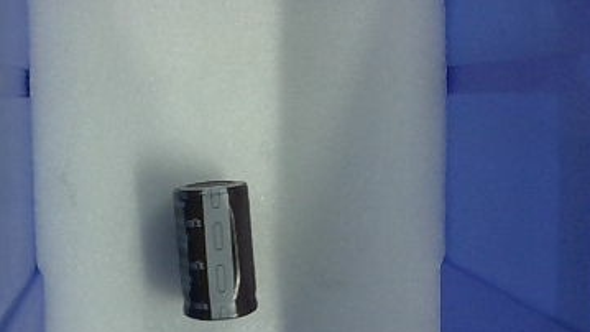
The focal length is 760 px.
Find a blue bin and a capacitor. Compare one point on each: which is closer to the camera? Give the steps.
Blue bin: at (543, 25), depth ≈ 27.1 cm
Capacitor: at (214, 225), depth ≈ 30.3 cm
Comparison: 27.1 < 30.3
Closer: blue bin
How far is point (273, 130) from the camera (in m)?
0.338
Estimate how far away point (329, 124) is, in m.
0.341
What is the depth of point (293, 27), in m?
0.336
